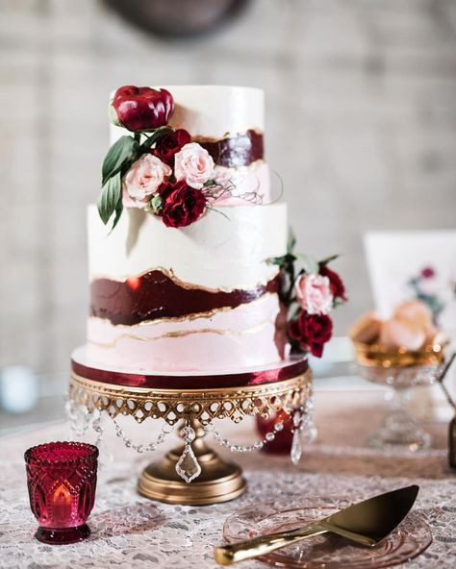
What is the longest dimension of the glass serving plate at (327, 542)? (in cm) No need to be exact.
Estimated 20 centimeters.
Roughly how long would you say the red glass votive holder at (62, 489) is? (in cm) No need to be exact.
Somewhere around 10 centimeters.
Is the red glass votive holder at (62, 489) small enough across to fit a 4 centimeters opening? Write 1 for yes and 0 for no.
0
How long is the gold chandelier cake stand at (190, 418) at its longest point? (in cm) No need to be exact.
25 centimeters or so.
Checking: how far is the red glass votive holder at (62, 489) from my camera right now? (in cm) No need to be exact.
Roughly 131 centimeters from the viewpoint.
